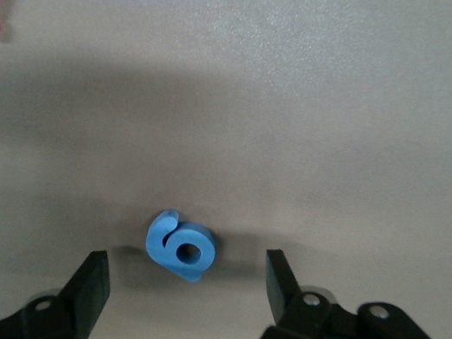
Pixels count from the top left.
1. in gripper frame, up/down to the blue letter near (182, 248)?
About 1.1 centimetres up.
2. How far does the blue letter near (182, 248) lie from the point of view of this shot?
I'd say 15.4 centimetres.
